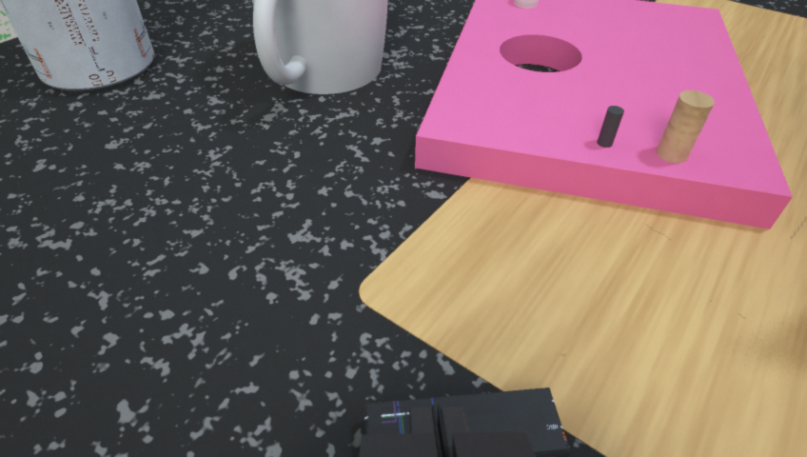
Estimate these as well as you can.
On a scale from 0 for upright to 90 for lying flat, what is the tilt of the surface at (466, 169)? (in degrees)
0 deg
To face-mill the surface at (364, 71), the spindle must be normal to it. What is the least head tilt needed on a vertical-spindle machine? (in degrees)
81 deg
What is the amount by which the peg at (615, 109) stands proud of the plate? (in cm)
1.8cm
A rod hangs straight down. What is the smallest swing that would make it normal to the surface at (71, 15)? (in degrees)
90 deg
